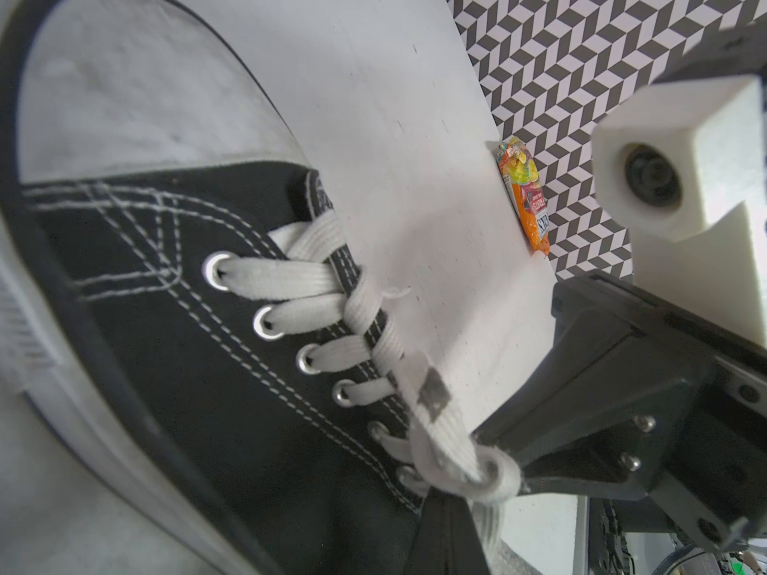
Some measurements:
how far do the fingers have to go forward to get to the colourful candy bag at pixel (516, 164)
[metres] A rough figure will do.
approximately 0.40 m
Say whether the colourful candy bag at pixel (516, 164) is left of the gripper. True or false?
false
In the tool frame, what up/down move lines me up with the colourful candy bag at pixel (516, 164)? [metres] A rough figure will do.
up: 0.05 m
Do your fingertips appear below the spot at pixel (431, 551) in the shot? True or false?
false
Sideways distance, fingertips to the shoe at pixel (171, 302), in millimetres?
left: 54 mm
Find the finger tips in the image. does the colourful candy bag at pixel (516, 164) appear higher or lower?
higher
